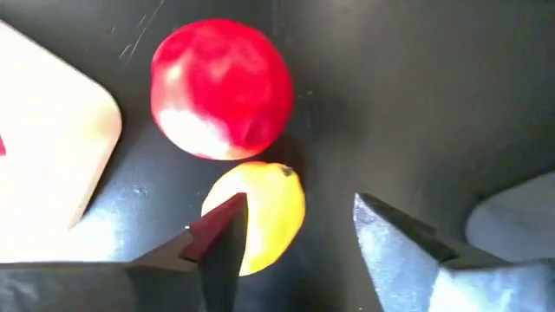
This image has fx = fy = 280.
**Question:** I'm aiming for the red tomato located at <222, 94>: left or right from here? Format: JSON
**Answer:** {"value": "left"}

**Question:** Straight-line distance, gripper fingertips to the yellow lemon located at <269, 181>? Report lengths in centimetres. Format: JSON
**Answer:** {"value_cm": 3.5}

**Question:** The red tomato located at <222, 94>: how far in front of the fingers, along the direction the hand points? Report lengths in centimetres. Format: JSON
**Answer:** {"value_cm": 1.8}

